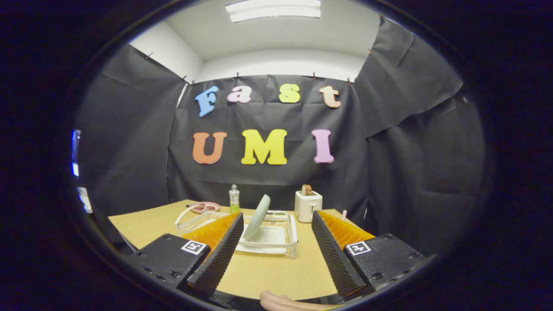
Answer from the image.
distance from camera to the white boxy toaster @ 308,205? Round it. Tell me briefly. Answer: It's 65 centimetres away.
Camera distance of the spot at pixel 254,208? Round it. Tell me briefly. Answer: Its depth is about 97 centimetres.
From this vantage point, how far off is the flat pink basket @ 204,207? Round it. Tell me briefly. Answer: I'd say 72 centimetres.
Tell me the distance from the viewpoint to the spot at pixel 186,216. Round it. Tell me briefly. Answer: I'd say 55 centimetres.
